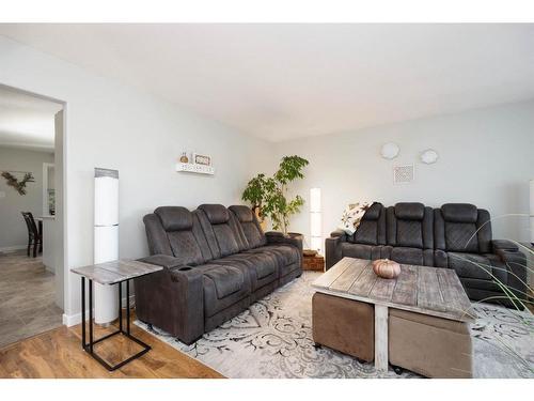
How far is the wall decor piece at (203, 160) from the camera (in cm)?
342.1
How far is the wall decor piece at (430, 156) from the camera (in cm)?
359.6
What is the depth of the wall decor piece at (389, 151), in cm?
386.1
